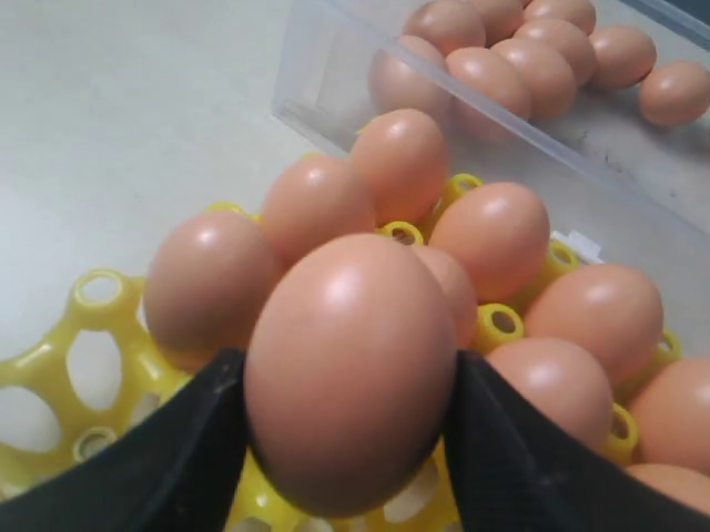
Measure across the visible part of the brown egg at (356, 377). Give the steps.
Actual size ≈ 3.9 cm
Endpoints: (249, 347), (448, 404)
Size in the image = √((448 − 249)² + (404 − 347)²) = 207 px
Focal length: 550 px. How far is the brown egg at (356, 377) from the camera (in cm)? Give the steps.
Distance from the camera = focal length × actual size / size in the image = 550 × 3.9 / 207 = 10.4 cm
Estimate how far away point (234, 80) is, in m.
0.319
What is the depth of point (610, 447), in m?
0.182
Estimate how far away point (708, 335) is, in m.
0.245
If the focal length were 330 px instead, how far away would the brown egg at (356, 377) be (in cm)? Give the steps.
Distance from the camera = focal length × actual size / size in the image = 330 × 3.9 / 207 = 6.2 cm
